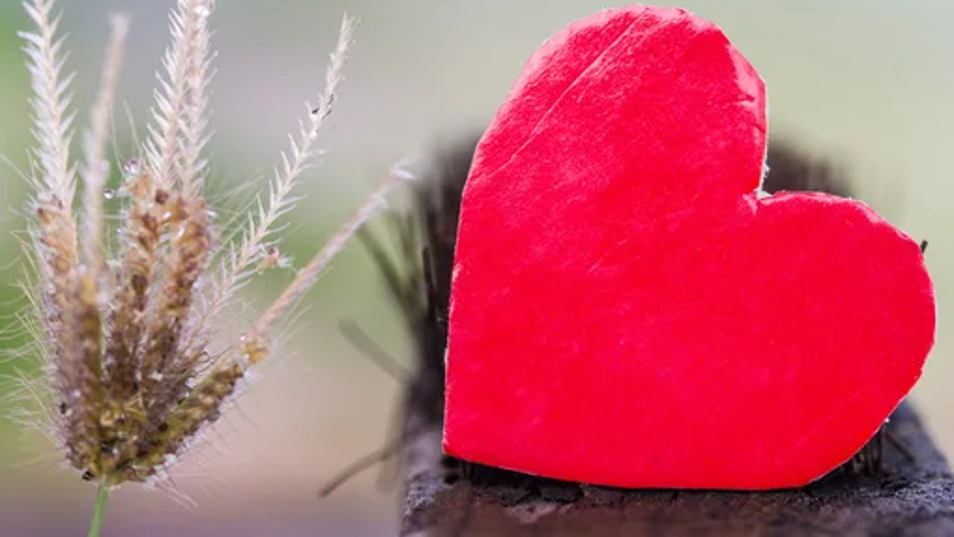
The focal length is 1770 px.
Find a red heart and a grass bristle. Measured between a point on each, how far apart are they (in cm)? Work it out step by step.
Red heart: at (664, 279), depth ≈ 16.2 cm
Grass bristle: at (152, 259), depth ≈ 15.5 cm
Offset in the image plane ≈ 4.6 cm
Depth offset = 16.2 − 15.5 = 0.7 cm
Distance = √(offset in the image plane² + depth offset²) = √(4.6² + 0.7²) = 4.7 cm
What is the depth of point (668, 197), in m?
0.162
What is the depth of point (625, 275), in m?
0.162
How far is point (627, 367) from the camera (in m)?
0.163
